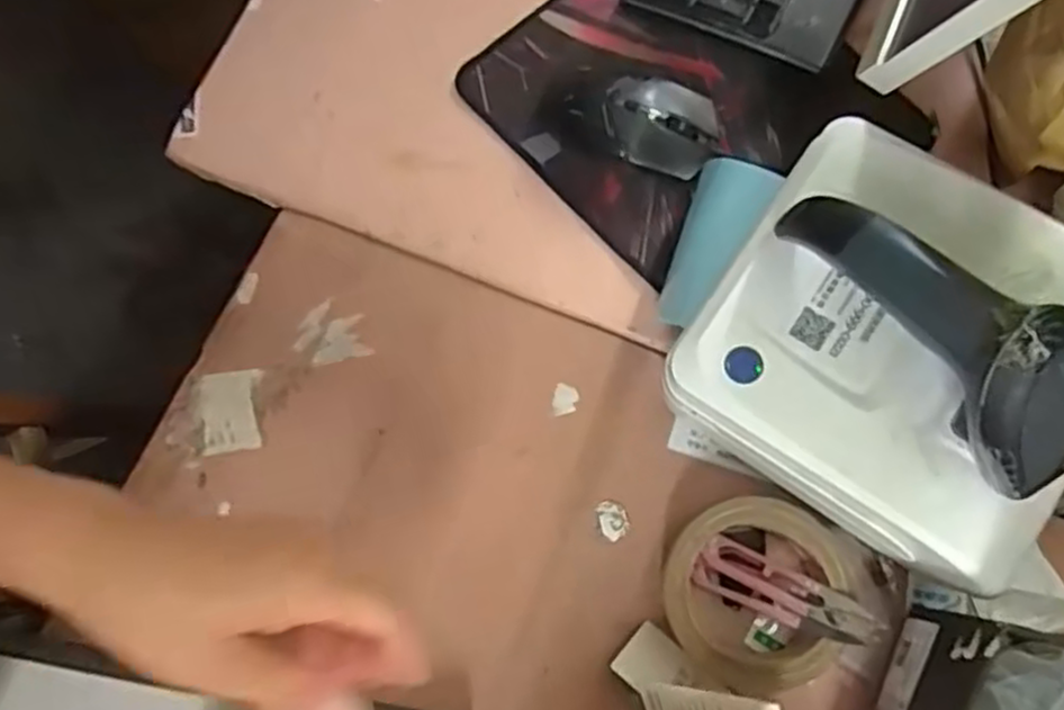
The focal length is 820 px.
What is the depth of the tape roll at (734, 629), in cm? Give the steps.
Edge pixels: (760, 495), (760, 697)
True size ≈ 11.2 cm
Size in the image = 697 - 495 = 202 px
Distance from the camera = focal length * true size / size in the image = 820 * 11.2 / 202 = 45.5 cm
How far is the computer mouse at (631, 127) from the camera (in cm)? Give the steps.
Edge pixels: (559, 102), (722, 153)
True size ≈ 11.0 cm
Size in the image = sqrt((722 - 559)^2 + (153 - 102)^2) = 171 px
Distance from the camera = focal length * true size / size in the image = 820 * 11.0 / 171 = 52.7 cm
